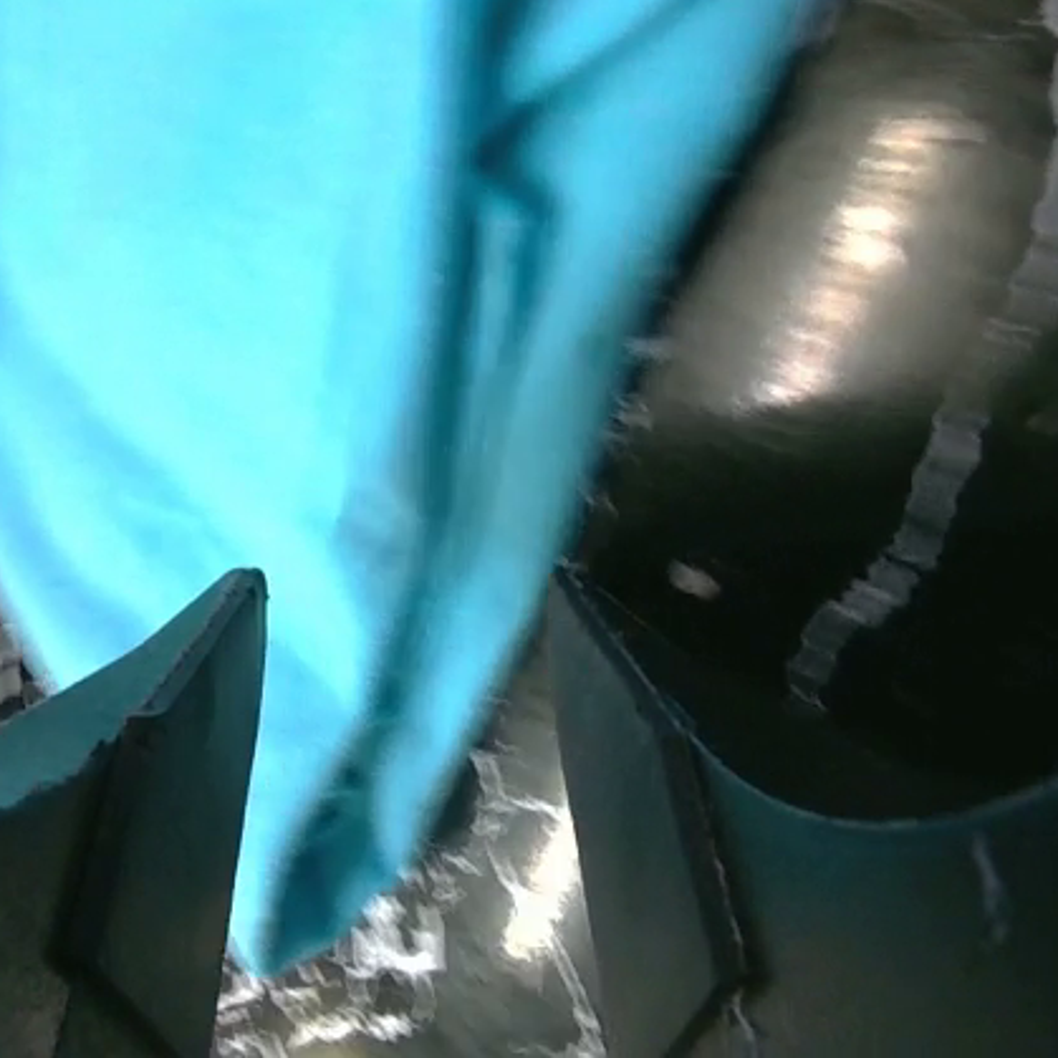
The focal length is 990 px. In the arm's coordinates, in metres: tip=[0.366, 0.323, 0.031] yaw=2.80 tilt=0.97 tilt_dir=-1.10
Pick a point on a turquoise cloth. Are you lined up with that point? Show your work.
Turquoise cloth: pixel (309, 155)
Spot straight below the gripper: (455, 573)
Offset right in the image ≈ -0.016 m
Offset up in the image ≈ 0.063 m
Image right, in the arm's axes = (cos(yaw), sin(yaw)) = (cos(2.80), sin(2.80)) = (-0.942, 0.335)
Image up, in the arm's axes = (-sin(yaw), cos(yaw)) = (-0.335, -0.942)
Move = offset right * image right + offset up * image up = -0.016 * (-0.942, 0.335) + 0.063 * (-0.335, -0.942) = (-0.006, -0.065) m
New position = tip + move = (0.366, 0.323) + (-0.006, -0.065) = (0.360, 0.258) m
Distance to move = sqrt((-0.006)^2 + (-0.065)^2) = 0.065 m
Lined up (within 0.02 m)? 0.065 >= 0.02, so no
